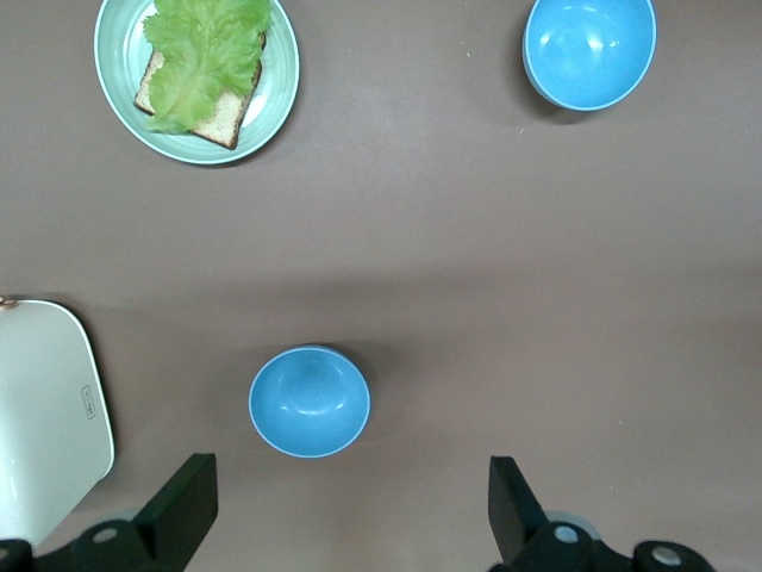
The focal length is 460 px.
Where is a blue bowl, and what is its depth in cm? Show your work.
Location: (307, 396)
Edges: (249, 401), (369, 401)
Apparent size = 369 − 249 = 120 px
Physical size ≈ 13.5 cm
Distance = focal length × physical size / apparent size = 460 × 13.5 / 120 = 51.8 cm
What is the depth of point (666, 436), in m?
0.614
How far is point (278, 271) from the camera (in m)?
0.533
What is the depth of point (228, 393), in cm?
56.3
